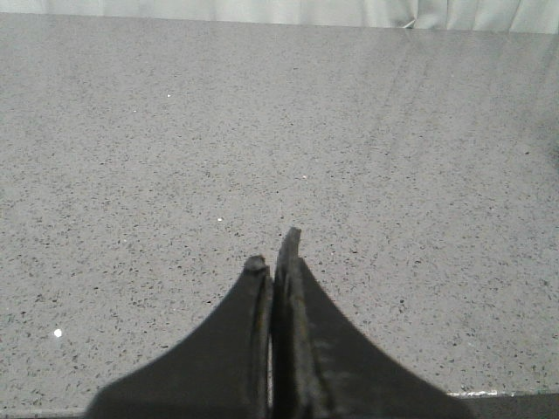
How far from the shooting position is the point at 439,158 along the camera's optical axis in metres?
0.435

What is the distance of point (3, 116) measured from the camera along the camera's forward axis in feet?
1.474

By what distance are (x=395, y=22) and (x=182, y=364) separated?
78.8cm

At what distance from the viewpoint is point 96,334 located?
0.260m

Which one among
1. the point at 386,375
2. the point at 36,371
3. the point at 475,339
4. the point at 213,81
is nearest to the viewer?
the point at 386,375

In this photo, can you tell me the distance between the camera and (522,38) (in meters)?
0.752

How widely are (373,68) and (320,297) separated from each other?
0.565 m

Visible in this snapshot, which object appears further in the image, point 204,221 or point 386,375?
point 204,221

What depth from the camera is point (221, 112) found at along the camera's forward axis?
0.485 meters

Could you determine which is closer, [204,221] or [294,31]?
[204,221]

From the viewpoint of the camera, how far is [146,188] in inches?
14.60

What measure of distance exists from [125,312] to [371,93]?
1.311 ft

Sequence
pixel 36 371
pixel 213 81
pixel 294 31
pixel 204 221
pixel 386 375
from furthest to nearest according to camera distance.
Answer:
1. pixel 294 31
2. pixel 213 81
3. pixel 204 221
4. pixel 36 371
5. pixel 386 375

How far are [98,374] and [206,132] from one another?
0.874ft

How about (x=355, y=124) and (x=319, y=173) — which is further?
(x=355, y=124)

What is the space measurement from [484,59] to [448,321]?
516mm

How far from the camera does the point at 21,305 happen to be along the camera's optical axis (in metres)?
0.273

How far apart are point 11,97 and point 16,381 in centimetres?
35.8

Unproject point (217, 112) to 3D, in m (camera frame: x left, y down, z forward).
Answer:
(0.070, -0.088, 0.484)

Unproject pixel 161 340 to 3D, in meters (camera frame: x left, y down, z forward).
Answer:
(0.072, 0.090, 0.260)

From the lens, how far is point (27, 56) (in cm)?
57.3

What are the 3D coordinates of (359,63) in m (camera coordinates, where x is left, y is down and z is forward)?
(-0.115, -0.184, 0.623)

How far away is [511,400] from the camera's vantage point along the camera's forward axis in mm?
245
